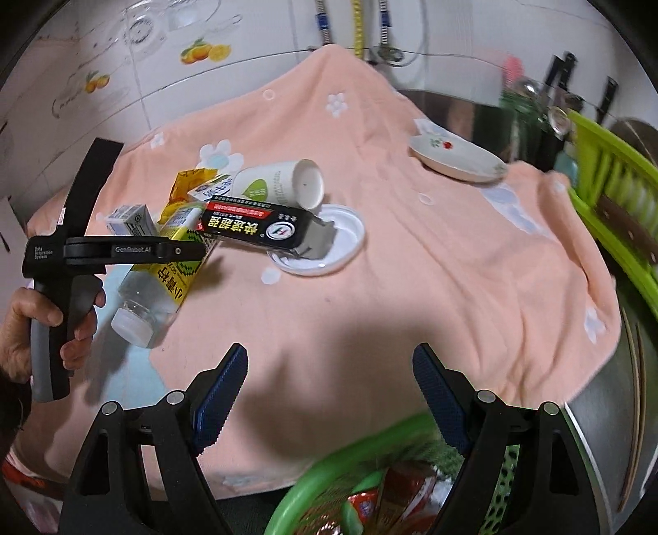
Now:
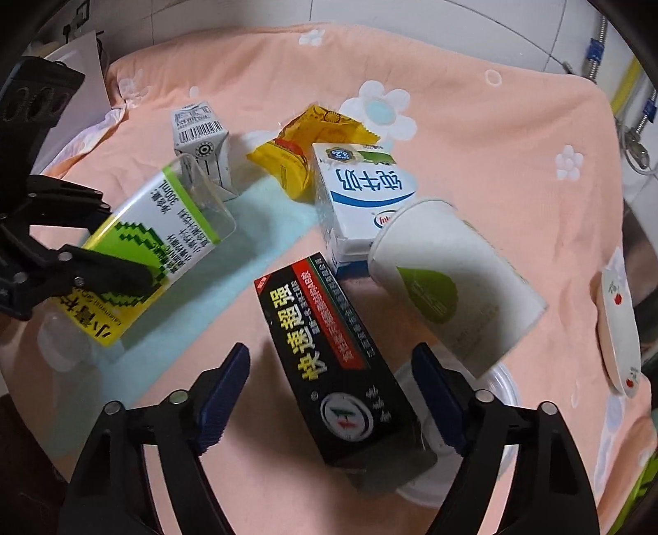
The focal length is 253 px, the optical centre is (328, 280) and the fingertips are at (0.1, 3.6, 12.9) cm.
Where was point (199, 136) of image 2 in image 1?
[131, 212]
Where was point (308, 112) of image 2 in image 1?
[177, 178]
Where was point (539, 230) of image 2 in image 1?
[341, 150]
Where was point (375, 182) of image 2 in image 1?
[222, 187]
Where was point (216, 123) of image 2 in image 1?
[136, 205]
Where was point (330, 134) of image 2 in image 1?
[194, 183]
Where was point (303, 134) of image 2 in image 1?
[181, 190]
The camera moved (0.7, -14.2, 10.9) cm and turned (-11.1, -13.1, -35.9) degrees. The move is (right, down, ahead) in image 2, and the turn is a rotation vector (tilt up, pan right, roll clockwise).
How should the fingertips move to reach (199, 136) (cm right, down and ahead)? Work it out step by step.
In image 1: (131, 212)
Lens distortion: too large to triangulate
Depth by eye: about 13.7 cm
Right of the camera: about -8.9 cm
Down from the camera: about -9.9 cm
From the fingertips = (right, down, depth) - fingertips = (-8.9, -9.9, 13.7) - (0.1, 3.6, 12.9) = (-9.0, -13.5, 0.8) cm
Between the fingers? no
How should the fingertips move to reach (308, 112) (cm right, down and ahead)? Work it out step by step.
In image 1: (177, 178)
Lens distortion: too large to triangulate
Depth by eye: about 16.1 cm
Right of the camera: about -1.5 cm
Down from the camera: about -12.7 cm
From the fingertips = (right, down, depth) - fingertips = (-1.5, -12.7, 16.1) - (0.1, 3.6, 12.9) = (-1.6, -16.3, 3.2) cm
Between the fingers? no
